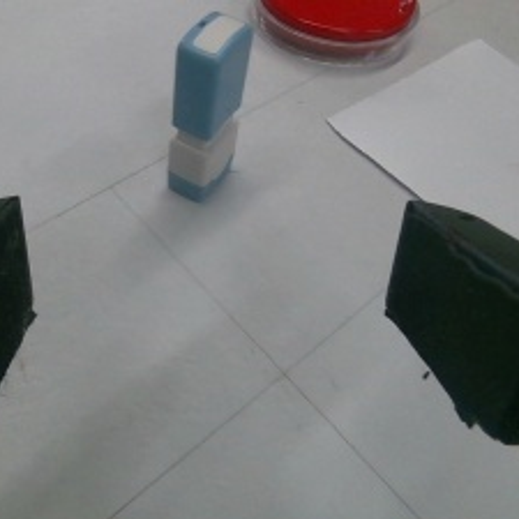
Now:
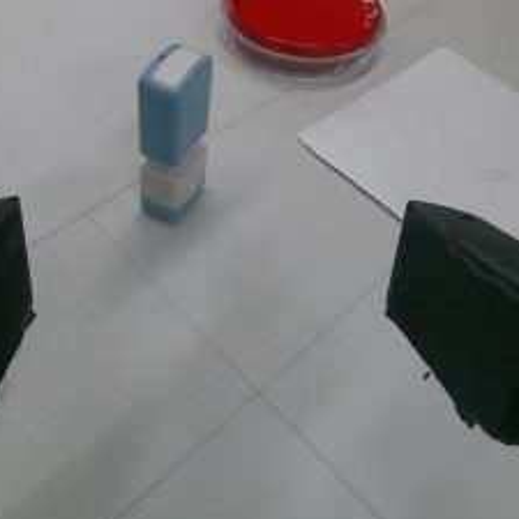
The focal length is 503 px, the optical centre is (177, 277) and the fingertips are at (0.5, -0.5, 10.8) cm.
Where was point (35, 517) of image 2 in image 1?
[53, 489]
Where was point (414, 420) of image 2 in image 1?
[437, 408]
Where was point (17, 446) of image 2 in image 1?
[35, 417]
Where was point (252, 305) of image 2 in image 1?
[279, 286]
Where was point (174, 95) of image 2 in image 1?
[214, 63]
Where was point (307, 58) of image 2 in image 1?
[340, 43]
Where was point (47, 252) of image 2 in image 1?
[70, 224]
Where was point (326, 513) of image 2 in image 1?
[350, 496]
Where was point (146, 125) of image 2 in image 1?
[181, 95]
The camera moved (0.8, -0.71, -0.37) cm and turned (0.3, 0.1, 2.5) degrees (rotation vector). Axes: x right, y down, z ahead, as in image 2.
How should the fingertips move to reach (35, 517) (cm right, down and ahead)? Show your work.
Match in image 1: (53, 489)
Lens distortion: small
With the camera's turn undone = (53, 489) rotated by (-0.3, -0.1, -2.5) degrees = (61, 497)
Disparity in x = 61 − 35 = 26 px
Pixels from centre = 61 − 177 = -116 px
Depth = (focal length × move right − pixels from centre × move ahead) ÷ disparity = (503 × 0.8 − (-116) × (-0.37)) ÷ 26 = (402.4 − 42.92) ÷ 26 = 359.48 ÷ 26 = 13.8 cm
Right of the camera = (x − centre x) × depth ÷ focal length = (35 − 177) × 13.8 ÷ 503 = -3.9 cm
Down from the camera = (y − centre y) × depth ÷ focal length = (517 − 277) × 13.8 ÷ 503 = 6.6 cm
Offset = (right, down, depth) − fingertips = (-3.9, 6.6, 13.8) − (0.5, -0.5, 10.8) = (-4.4, 7.1, 3.0) cm
Would the fingertips close on that exact spot? no
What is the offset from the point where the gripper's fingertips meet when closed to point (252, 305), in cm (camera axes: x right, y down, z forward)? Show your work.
Match in image 1: (279, 286)
Lens distortion: small
With the camera's turn undone = (279, 286) rotated by (-0.3, -0.1, -2.5) degrees = (278, 284)
Disparity in x = 278 − 252 = 26 px
Pixels from centre = 278 − 177 = 101 px
Depth = (focal length × move right − pixels from centre × move ahead) ÷ disparity = (503 × 0.8 − 101 × (-0.37)) ÷ 26 = (402.4 − (-37.37)) ÷ 26 = 439.77 ÷ 26 = 16.9 cm
Right of the camera = (x − centre x) × depth ÷ focal length = (252 − 177) × 16.9 ÷ 503 = 2.5 cm
Down from the camera = (y − centre y) × depth ÷ focal length = (305 − 277) × 16.9 ÷ 503 = 0.9 cm
Offset = (right, down, depth) − fingertips = (2.5, 0.9, 16.9) − (0.5, -0.5, 10.8) = (2.0, 1.4, 6.1) cm
Would the fingertips close on that exact spot? no
